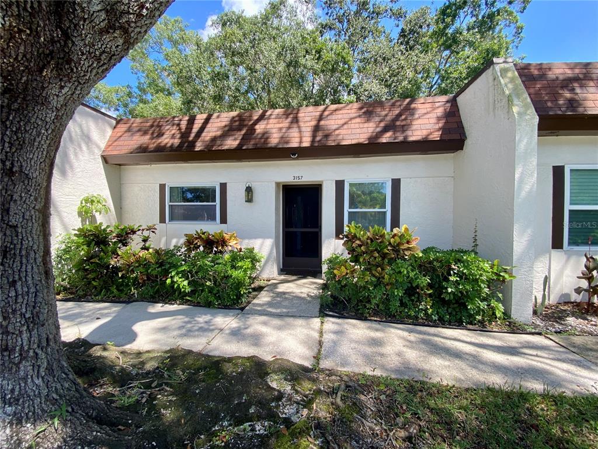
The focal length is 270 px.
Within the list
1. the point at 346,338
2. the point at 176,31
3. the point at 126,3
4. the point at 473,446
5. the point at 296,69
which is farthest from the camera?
the point at 176,31

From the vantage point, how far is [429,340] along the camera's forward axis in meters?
3.31

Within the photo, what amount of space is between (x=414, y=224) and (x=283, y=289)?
2979mm

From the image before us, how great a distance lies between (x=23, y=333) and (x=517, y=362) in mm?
4165

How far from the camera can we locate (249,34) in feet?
37.9

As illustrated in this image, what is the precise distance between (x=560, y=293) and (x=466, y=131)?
3155mm

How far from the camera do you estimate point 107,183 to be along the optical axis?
6242mm

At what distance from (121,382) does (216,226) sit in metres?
4.35

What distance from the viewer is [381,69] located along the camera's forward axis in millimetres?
11938

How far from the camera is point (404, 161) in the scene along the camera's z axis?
5.54 m

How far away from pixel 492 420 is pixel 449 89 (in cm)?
1402

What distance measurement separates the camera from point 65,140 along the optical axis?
17.7 ft

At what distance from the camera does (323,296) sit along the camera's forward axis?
4.43 meters

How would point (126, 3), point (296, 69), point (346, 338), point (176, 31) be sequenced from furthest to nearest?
point (176, 31) → point (296, 69) → point (346, 338) → point (126, 3)

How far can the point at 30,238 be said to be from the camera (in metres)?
1.61

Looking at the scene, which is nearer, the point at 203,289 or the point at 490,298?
the point at 490,298

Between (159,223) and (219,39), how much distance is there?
9.70 m

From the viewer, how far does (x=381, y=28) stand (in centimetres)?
1279

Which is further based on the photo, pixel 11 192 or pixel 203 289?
pixel 203 289

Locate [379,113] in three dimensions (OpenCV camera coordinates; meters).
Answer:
(1.68, -2.31, 5.60)

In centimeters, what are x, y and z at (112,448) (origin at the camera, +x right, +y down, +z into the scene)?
(-105, 125, 151)

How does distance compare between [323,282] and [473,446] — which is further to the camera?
[323,282]

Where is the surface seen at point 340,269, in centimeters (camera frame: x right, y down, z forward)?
(64, 68, 413)
